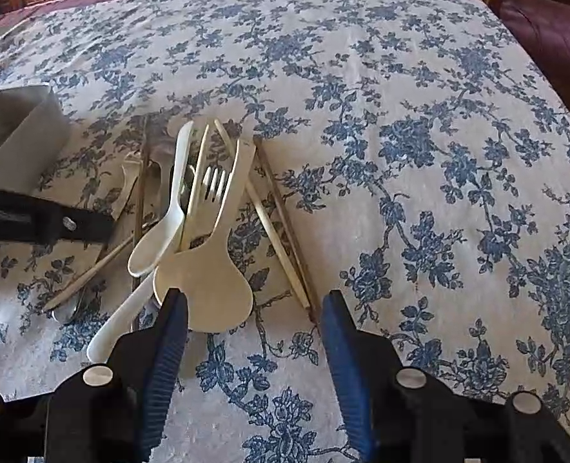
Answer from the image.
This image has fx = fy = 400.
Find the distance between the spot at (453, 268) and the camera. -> 9.1 inches
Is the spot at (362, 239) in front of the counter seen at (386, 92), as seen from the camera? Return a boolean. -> true
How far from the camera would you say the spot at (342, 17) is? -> 19.3 inches
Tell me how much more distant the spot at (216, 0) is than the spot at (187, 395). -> 15.2 inches
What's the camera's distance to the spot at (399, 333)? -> 8.2 inches
